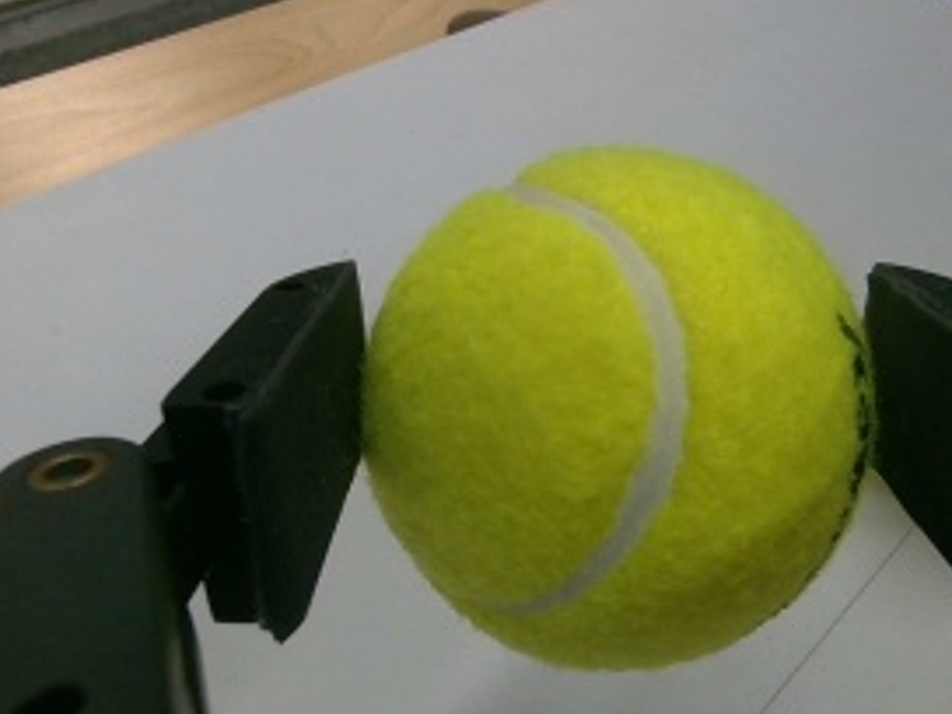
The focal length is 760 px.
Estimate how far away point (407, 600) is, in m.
0.211
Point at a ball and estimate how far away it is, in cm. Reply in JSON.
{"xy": [617, 411], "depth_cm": 8.2}
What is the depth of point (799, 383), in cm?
8.5
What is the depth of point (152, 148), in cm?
33.4
